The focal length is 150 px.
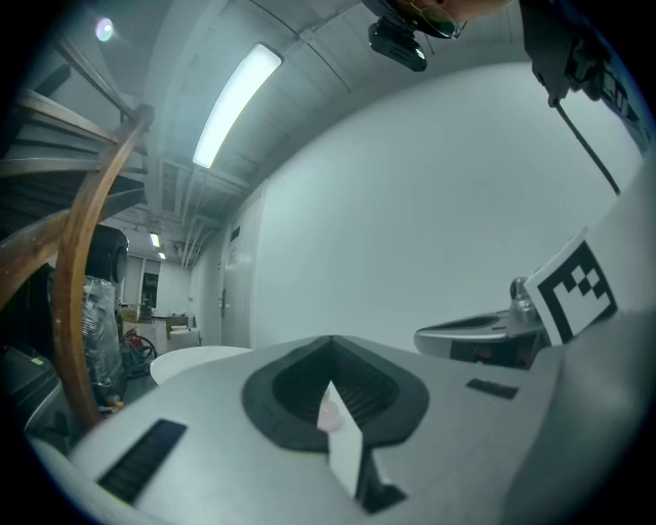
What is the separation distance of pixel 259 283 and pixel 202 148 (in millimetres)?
1135

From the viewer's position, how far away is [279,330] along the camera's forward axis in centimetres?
74.1

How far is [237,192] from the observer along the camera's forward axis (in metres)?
1.465

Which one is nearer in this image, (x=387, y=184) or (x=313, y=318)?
(x=387, y=184)

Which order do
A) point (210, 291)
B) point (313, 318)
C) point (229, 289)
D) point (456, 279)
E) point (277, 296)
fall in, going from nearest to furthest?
point (456, 279) < point (313, 318) < point (277, 296) < point (229, 289) < point (210, 291)

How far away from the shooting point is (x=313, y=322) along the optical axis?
606 millimetres

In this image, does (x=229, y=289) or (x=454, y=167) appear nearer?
(x=454, y=167)

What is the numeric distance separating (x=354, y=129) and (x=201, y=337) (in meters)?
3.855

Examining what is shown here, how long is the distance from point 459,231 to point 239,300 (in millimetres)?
1392

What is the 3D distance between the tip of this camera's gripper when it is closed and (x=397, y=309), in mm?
372

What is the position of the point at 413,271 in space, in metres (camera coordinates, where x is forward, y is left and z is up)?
(0.404, -0.245, -0.025)

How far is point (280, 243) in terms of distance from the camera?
85.5 centimetres

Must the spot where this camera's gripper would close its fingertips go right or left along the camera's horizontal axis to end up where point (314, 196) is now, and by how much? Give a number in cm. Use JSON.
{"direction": "left", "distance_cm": 7.4}

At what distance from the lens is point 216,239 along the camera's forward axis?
206.9cm

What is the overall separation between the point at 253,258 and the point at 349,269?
2.614ft

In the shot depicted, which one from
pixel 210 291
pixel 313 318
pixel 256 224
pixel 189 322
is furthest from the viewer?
pixel 189 322

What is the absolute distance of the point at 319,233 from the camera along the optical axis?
66.9 centimetres

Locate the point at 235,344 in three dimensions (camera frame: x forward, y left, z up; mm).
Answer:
(1115, 788, -701)

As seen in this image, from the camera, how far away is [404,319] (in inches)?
15.60

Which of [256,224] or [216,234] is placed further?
[216,234]

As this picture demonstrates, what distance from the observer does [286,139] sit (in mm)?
1122

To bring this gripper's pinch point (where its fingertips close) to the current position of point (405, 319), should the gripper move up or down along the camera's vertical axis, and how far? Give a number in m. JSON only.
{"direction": "down", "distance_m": 0.109}

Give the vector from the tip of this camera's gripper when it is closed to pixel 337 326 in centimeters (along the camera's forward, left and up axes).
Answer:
(42.0, -3.0, -17.9)

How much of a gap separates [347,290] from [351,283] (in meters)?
0.028

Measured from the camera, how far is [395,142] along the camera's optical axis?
490mm

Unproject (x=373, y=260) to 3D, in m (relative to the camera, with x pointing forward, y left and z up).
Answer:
(0.488, -0.151, 0.004)

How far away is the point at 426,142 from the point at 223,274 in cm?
195.7
